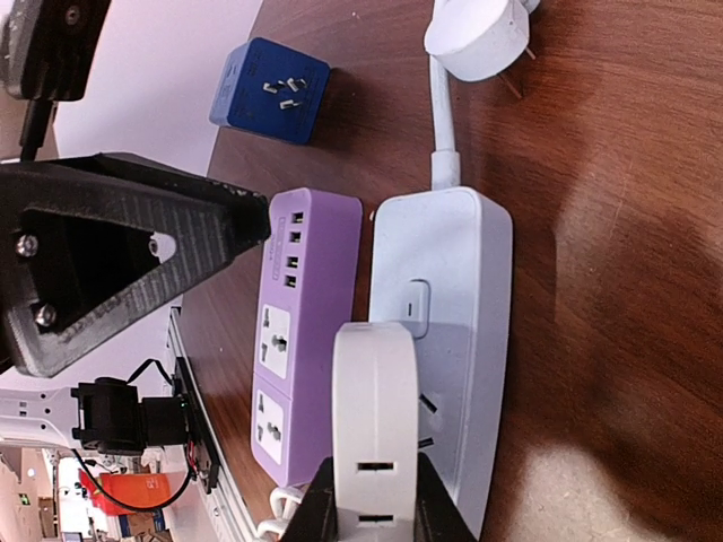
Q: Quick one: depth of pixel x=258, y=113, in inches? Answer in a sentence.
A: The estimated depth of pixel x=258, y=113 from the camera is 8.7 in.
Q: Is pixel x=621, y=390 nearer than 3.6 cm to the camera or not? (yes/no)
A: No
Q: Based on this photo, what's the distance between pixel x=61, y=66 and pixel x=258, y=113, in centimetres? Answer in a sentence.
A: The estimated distance from pixel x=258, y=113 to pixel x=61, y=66 is 14.1 cm.
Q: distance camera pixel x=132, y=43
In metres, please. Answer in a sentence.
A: The z-distance from the camera to pixel x=132, y=43 is 0.382 m.
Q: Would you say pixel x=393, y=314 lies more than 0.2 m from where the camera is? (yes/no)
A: No
